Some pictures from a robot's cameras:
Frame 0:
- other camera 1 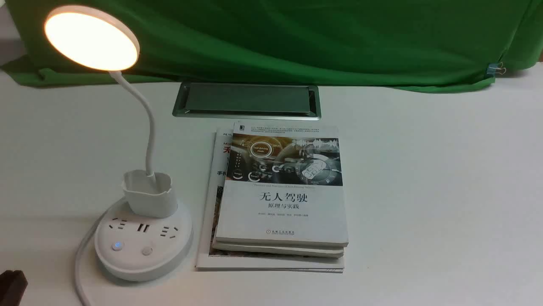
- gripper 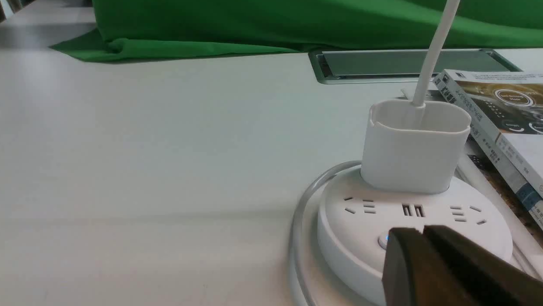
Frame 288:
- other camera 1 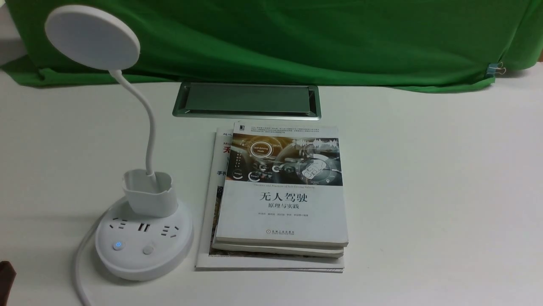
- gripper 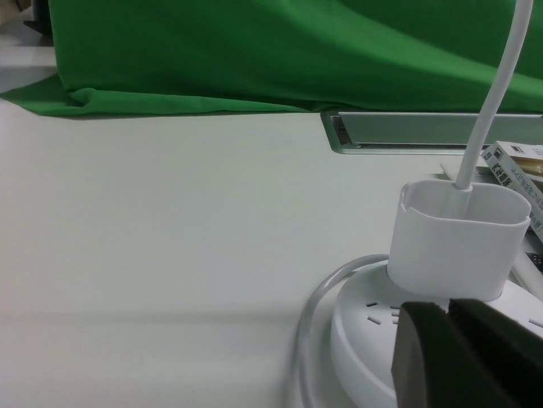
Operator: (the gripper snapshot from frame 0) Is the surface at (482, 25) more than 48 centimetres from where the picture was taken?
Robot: yes
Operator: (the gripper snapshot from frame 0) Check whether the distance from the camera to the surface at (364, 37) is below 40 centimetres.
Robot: no
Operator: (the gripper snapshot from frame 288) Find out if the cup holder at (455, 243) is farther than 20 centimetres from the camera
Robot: yes
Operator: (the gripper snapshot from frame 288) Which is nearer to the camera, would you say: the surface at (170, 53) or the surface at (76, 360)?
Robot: The surface at (76, 360).
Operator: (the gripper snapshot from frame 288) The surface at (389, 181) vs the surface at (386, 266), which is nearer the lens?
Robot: It looks like the surface at (386, 266) is nearer.
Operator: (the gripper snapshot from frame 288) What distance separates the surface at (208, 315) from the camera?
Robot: 33.7 centimetres.
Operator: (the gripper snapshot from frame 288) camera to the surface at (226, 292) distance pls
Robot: Approximately 35.7 centimetres.
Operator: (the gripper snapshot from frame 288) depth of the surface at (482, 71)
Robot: 62.2 centimetres or so.
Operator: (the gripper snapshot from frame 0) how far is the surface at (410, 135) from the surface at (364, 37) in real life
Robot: Just about 37.8 centimetres.
